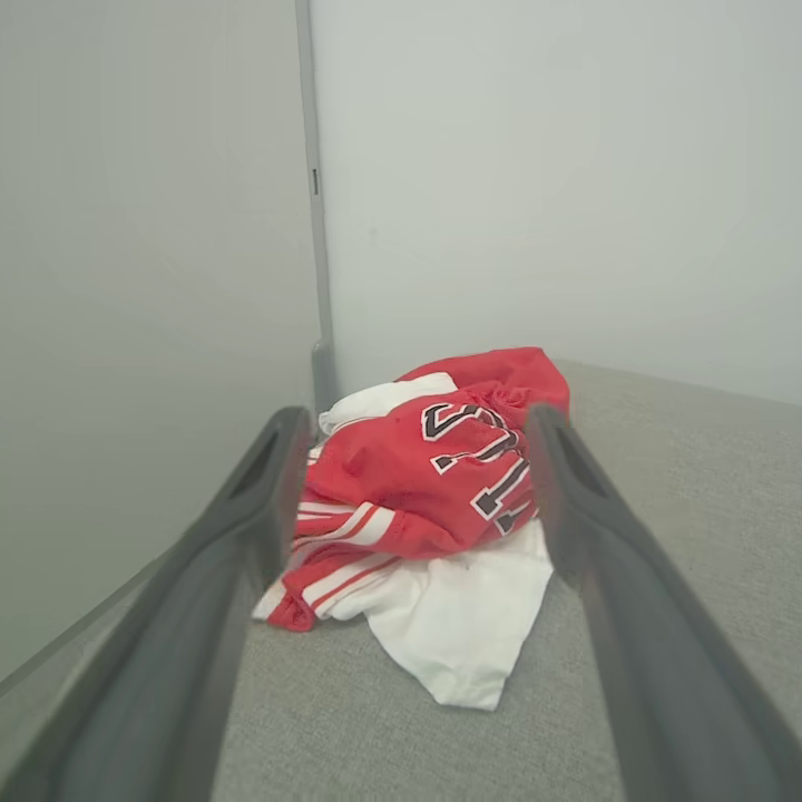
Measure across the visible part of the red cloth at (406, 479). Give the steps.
Real span ≈ 8.9 cm
Edge pixels: (377, 418), (442, 555)
Apparent span = √((442 - 377)² + (555 - 418)²) = 152 px
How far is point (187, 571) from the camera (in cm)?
6.9
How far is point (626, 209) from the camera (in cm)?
65.3
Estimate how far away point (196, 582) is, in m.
0.068
